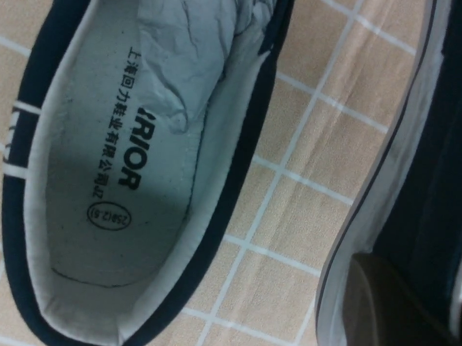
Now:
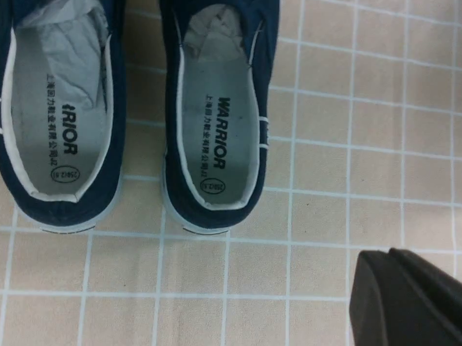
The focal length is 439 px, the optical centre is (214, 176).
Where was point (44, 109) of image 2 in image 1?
[108, 105]
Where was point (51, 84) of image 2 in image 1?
[132, 67]
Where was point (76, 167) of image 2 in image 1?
[128, 209]
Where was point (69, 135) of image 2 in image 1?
[135, 158]
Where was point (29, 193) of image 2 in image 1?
[41, 310]
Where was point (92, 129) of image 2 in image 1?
[170, 160]
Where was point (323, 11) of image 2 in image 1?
out of view
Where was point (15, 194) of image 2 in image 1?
[20, 296]
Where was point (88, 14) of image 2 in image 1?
out of view
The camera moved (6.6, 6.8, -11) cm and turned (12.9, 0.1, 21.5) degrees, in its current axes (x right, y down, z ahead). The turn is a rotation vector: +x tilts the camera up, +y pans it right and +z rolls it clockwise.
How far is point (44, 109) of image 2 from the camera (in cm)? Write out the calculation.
Match in image 1: (108, 105)
Lens distortion: small
With the camera's turn undone = (108, 105) rotated by (-12.9, -0.1, -21.5) degrees = (107, 246)
Parallax in y = 246 - 109 = 137 px
Pixels from centre = 246 - 176 = 70 px
Depth = (focal length * move down - pixels from centre * move ahead) / parallax = (439 * 6.8 - 70 * (-11)) / 137 = (2985.2 - (-770)) / 137 = 3755.2 / 137 = 27.4 cm
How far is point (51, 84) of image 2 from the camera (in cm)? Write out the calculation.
Match in image 1: (132, 67)
Lens distortion: small
With the camera's turn undone = (132, 67) rotated by (-12.9, -0.1, -21.5) degrees = (118, 202)
Parallax in y = 202 - 84 = 118 px
Pixels from centre = 202 - 176 = 26 px
Depth = (focal length * move down - pixels from centre * move ahead) / parallax = (439 * 6.8 - 26 * (-11)) / 118 = (2985.2 - (-286)) / 118 = 3271.2 / 118 = 27.7 cm
